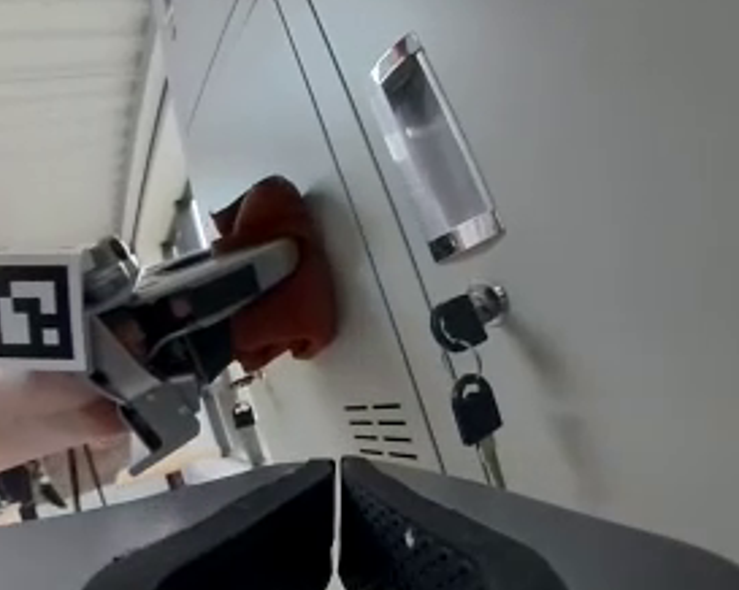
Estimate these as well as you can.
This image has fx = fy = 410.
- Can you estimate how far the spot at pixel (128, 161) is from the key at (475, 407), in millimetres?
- Approx. 3033 mm.
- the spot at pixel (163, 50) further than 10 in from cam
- Yep.
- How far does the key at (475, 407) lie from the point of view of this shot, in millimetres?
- Approx. 155 mm.
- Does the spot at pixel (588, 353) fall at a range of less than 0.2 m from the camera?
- Yep.
